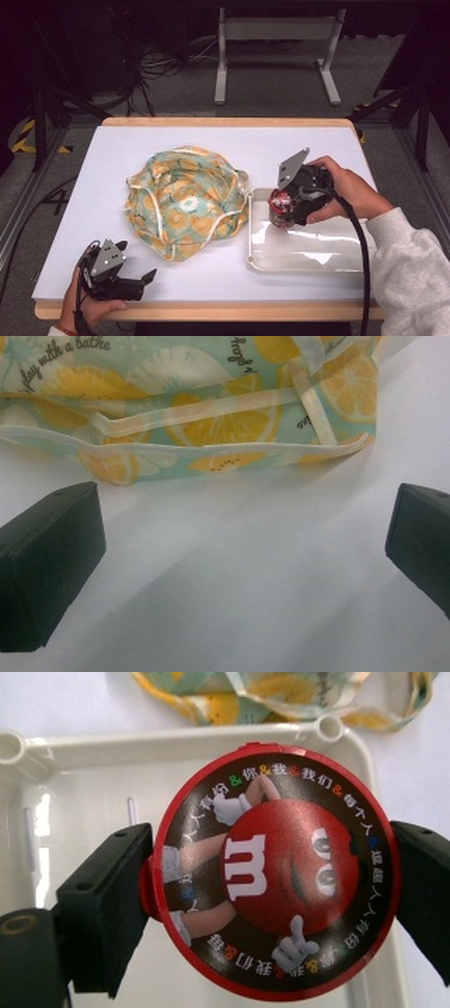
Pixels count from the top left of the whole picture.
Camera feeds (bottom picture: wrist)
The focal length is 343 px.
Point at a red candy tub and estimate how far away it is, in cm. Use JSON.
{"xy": [278, 873], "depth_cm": 8.3}
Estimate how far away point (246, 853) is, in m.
0.083
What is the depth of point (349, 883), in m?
0.085
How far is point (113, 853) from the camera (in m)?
0.081
